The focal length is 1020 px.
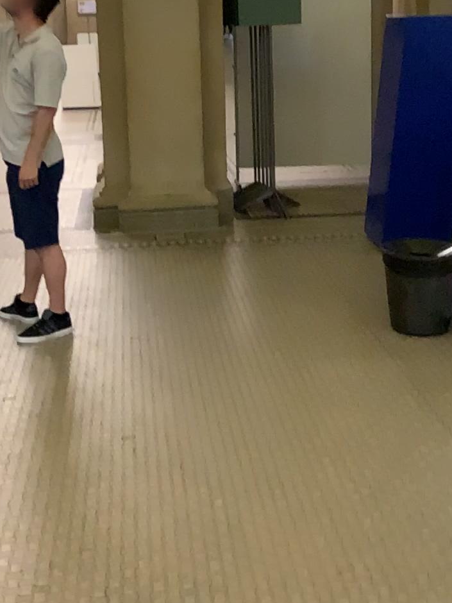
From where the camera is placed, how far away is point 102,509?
326 centimetres

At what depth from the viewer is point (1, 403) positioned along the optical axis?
4.11m

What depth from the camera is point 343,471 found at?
3.46 m

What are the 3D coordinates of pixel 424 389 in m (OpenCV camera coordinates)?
(0.80, 0.35, 4.13)

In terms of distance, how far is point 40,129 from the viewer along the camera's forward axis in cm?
465

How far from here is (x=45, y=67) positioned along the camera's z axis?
178 inches

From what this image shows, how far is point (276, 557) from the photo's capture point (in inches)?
116

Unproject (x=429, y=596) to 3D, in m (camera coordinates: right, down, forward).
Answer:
(0.53, 0.76, 2.75)

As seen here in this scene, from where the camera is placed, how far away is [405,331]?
4.70 meters

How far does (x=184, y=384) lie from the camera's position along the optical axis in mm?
4238

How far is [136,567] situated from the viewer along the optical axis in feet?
9.61
